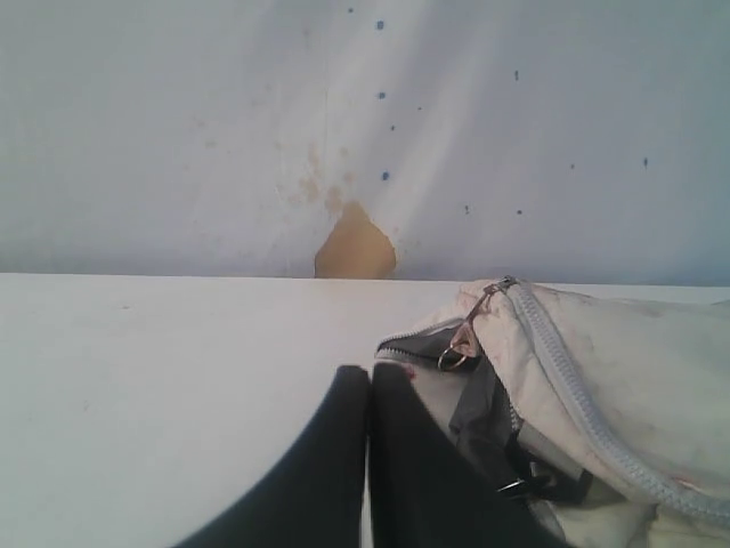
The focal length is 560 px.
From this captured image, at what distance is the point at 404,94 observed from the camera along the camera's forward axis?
2.282ft

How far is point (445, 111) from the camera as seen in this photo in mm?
704

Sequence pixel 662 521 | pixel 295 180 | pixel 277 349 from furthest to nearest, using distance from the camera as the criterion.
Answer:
pixel 295 180 → pixel 277 349 → pixel 662 521

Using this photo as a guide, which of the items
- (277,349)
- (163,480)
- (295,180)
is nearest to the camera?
(163,480)

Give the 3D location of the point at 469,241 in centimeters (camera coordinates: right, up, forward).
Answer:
(14.5, 1.0, 77.1)

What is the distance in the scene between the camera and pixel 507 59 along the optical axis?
682mm

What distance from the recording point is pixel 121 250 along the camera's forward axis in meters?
0.772

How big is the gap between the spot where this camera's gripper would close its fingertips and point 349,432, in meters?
0.033

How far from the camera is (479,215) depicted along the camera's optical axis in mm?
757

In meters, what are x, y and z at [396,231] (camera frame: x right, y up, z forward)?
(0.044, 0.024, 0.763)

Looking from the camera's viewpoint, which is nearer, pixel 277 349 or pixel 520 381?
pixel 520 381

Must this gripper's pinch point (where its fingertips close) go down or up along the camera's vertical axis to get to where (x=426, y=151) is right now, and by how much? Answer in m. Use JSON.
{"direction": "up", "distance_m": 0.157}

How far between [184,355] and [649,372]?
16.44 inches

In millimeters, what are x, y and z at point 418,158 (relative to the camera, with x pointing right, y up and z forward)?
(70, 117, 726)

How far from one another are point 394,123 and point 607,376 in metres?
0.460

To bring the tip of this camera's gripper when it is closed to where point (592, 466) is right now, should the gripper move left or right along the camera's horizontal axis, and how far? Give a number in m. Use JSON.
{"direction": "right", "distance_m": 0.114}

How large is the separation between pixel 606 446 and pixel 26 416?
0.438 m

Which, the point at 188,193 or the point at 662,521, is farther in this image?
the point at 188,193

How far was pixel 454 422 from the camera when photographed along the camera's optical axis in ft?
1.240

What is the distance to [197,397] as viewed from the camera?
0.496m

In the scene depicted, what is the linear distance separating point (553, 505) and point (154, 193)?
0.611 meters

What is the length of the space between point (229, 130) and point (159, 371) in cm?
31.9

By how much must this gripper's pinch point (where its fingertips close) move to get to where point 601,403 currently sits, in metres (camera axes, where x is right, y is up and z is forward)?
(0.129, -0.054, 0.192)

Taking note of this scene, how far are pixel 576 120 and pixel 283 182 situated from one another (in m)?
0.381

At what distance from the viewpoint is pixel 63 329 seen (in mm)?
603

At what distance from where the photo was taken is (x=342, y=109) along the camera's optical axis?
702 millimetres
